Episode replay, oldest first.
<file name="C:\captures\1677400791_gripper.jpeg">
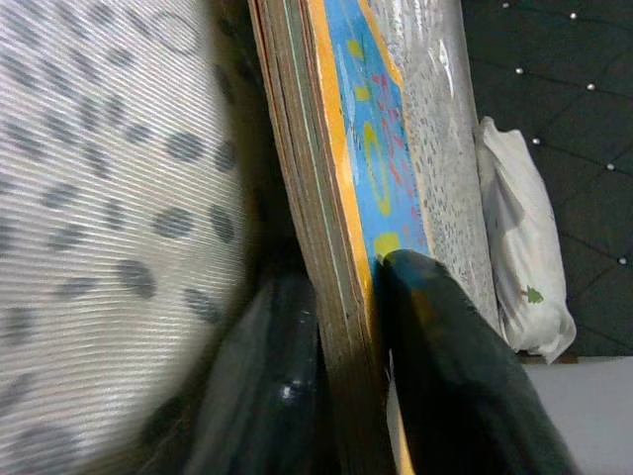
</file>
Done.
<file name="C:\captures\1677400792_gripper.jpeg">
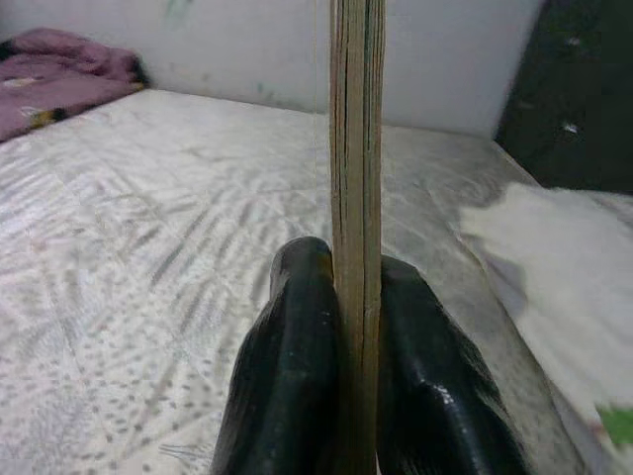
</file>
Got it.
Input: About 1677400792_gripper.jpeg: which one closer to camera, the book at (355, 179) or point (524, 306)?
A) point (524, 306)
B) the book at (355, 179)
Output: B)
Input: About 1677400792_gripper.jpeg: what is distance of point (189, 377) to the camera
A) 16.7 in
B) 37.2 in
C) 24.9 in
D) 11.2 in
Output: A)
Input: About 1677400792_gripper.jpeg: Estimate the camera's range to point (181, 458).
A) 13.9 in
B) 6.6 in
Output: A)
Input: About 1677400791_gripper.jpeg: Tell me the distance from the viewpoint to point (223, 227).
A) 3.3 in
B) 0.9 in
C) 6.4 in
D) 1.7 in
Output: A)
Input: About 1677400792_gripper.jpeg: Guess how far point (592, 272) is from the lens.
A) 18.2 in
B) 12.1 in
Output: A)
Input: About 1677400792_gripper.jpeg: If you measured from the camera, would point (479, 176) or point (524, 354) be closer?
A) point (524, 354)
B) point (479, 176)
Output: A)
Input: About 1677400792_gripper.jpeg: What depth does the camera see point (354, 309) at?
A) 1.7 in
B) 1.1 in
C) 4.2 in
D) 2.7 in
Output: D)
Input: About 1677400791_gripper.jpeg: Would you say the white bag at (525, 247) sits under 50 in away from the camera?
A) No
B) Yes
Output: B)
